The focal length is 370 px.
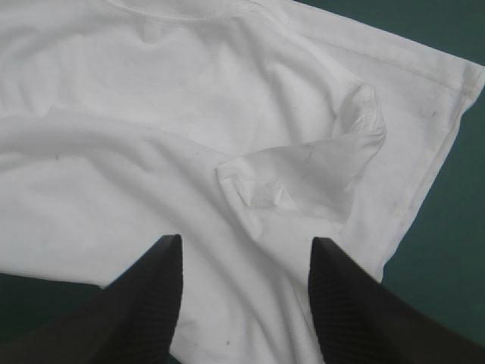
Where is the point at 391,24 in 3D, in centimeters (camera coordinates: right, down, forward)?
(11.6, -10.8, 29.2)

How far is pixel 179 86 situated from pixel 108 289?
0.844 feet

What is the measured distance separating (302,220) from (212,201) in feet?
0.248

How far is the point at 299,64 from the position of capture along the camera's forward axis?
304 millimetres

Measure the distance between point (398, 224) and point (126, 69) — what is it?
0.260 meters

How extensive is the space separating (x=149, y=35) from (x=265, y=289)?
0.237 meters

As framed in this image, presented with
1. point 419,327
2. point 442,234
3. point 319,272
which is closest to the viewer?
point 419,327

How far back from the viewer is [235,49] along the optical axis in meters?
0.314

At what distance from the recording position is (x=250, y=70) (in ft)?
1.022

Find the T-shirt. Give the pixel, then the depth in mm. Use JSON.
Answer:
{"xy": [190, 113], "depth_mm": 321}

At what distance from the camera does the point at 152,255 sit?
10.1 centimetres

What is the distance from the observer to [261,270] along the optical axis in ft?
1.000

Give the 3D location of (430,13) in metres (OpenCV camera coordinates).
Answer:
(0.143, -0.114, 0.286)

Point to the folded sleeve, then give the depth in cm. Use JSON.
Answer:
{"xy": [318, 174], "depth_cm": 29.4}

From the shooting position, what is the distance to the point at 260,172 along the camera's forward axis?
30.6cm

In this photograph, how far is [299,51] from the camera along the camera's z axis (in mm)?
304

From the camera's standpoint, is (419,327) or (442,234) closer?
(419,327)

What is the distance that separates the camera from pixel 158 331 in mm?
95

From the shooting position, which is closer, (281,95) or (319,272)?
(319,272)
